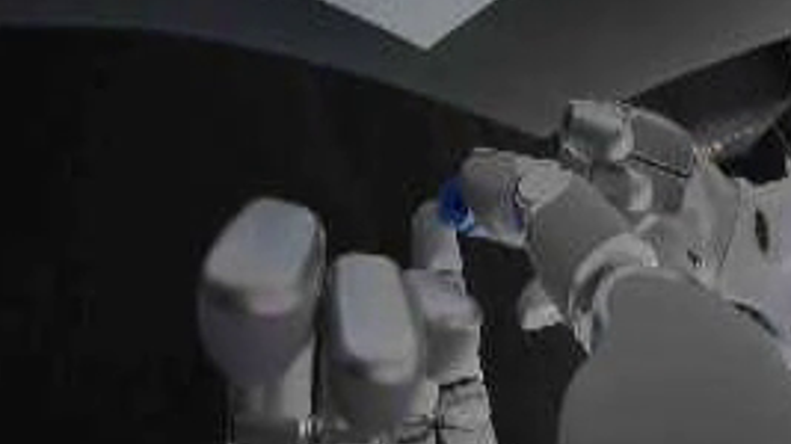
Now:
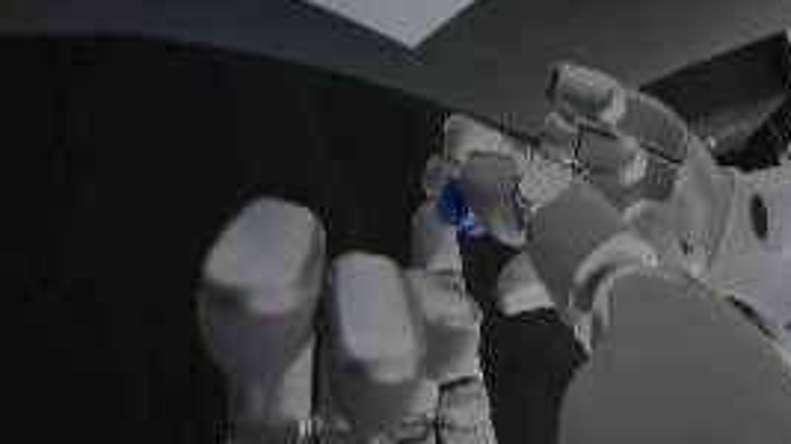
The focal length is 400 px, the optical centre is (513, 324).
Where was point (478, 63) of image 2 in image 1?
[491, 65]
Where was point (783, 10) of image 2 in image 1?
[790, 14]
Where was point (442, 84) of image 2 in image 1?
[457, 85]
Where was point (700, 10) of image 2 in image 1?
[710, 15]
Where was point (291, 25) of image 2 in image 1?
[310, 25]
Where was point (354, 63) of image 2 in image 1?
[369, 64]
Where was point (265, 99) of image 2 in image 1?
[282, 98]
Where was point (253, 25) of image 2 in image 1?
[272, 24]
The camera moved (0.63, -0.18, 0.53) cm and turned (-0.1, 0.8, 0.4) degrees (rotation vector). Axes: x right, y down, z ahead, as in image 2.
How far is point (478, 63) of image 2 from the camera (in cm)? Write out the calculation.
Same point in image 1: (491, 65)
Lens distortion: too large to triangulate
Estimated depth ≈ 39.0 cm
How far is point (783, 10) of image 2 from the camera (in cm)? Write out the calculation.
Same point in image 1: (790, 14)
Lens distortion: too large to triangulate
Estimated depth ≈ 41.3 cm
